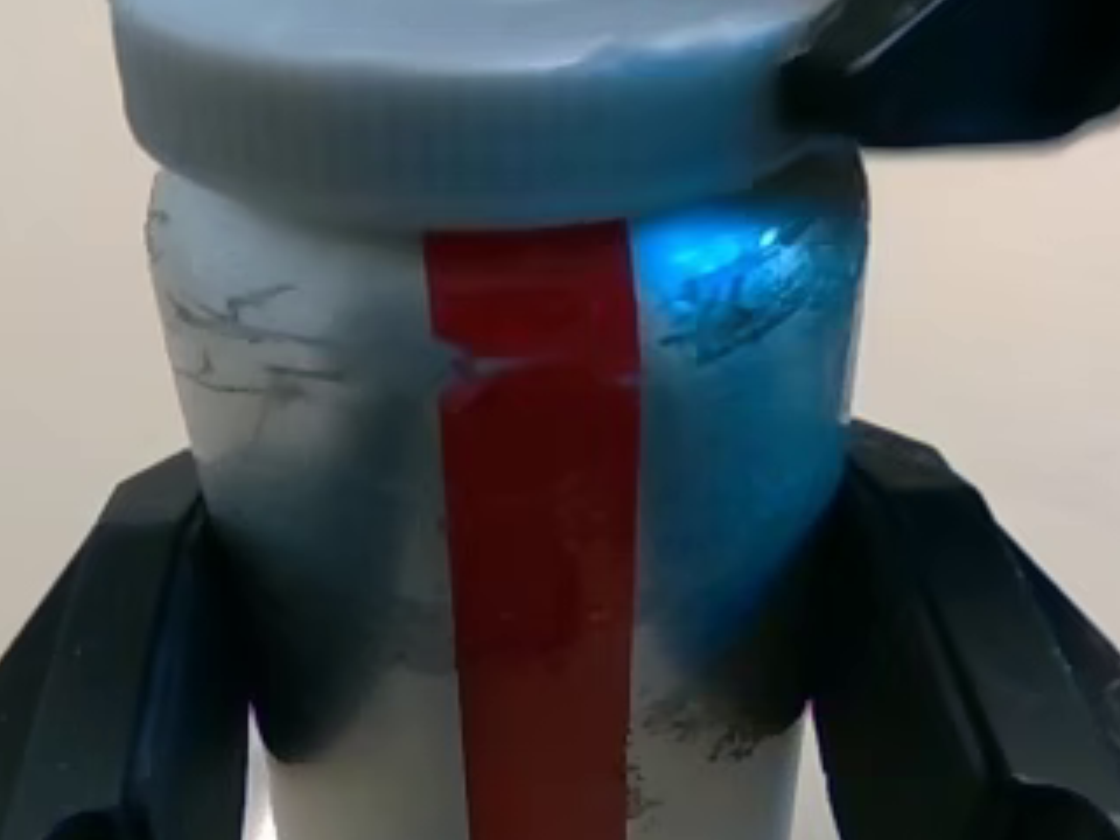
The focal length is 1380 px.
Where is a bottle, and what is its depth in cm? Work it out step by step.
Position in the image: (505, 589)
Endpoints: (187, 418), (842, 434)
Span in pixels = √((842 − 187)² + (434 − 418)²) = 655 px
Real span ≈ 4.6 cm
Depth = focal length × real span ÷ span in pixels = 1380 × 4.6 ÷ 655 = 9.7 cm
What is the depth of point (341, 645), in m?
0.101
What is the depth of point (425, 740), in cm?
10.2
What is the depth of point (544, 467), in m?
0.088
